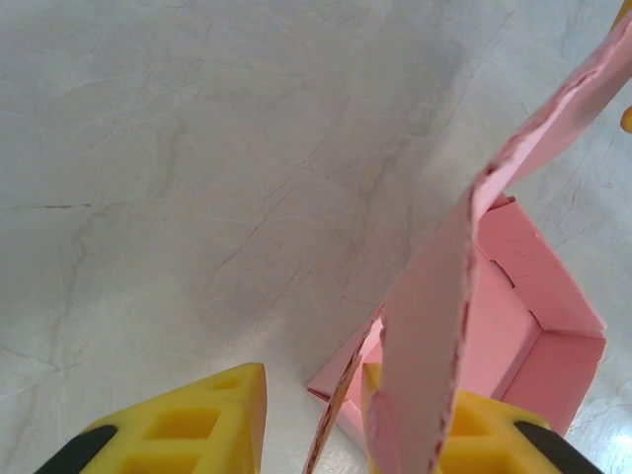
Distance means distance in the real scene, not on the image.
Input: Give an estimate of the distance between the spot at (402, 378) and the spot at (178, 263).
Output: 0.140 m
Input: Identify the one closer to the camera: the spot at (233, 114) or the spot at (400, 167).
Output: the spot at (233, 114)
Input: What's the depth to the spot at (381, 24)?
Output: 0.260 m
Input: For the spot at (516, 373) and the spot at (474, 409), which is farther from the camera?
Output: the spot at (516, 373)
Input: Which is further off, the spot at (178, 263) or the spot at (402, 378)?
Output: the spot at (178, 263)
